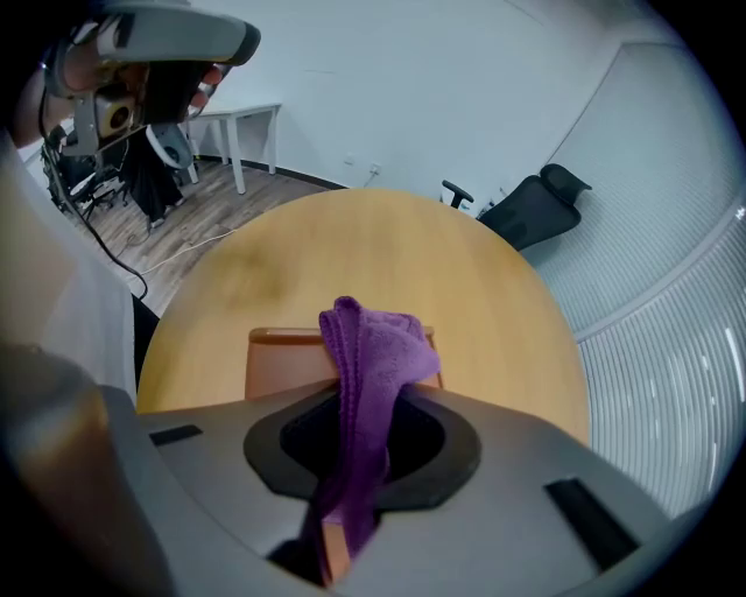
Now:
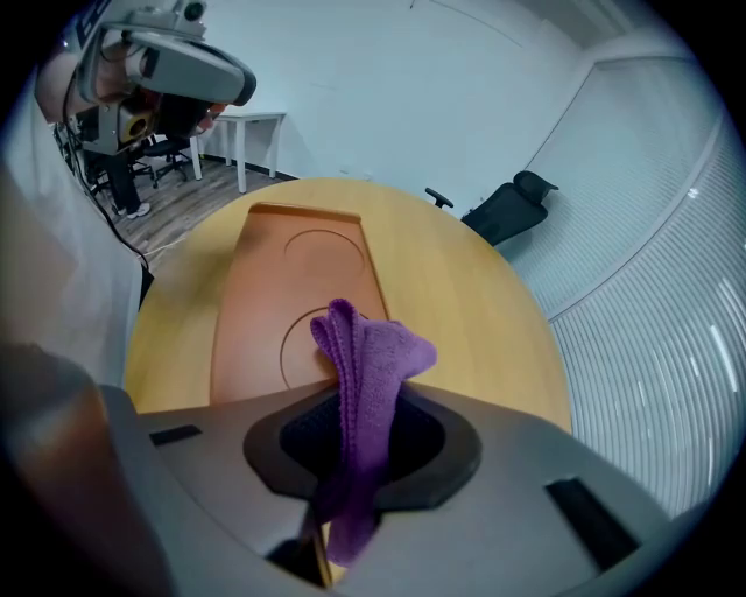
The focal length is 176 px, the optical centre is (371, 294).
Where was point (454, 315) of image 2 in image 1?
[499, 392]
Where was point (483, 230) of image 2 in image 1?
[507, 231]
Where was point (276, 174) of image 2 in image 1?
[276, 170]
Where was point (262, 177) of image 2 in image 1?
[262, 174]
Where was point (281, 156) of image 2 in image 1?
[280, 150]
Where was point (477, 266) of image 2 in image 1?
[518, 301]
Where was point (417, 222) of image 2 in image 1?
[451, 248]
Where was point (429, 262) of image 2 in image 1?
[472, 318]
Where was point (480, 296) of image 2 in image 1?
[523, 349]
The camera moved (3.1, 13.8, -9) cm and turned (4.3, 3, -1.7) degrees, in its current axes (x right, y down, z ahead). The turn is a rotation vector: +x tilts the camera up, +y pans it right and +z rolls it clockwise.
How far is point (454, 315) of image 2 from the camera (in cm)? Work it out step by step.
Same point in image 1: (499, 392)
Lens distortion: too large to triangulate
Depth by eye ≈ 30.9 cm
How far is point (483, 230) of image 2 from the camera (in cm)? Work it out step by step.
Same point in image 1: (507, 231)
Lens distortion: too large to triangulate
Depth by eye ≈ 104.3 cm
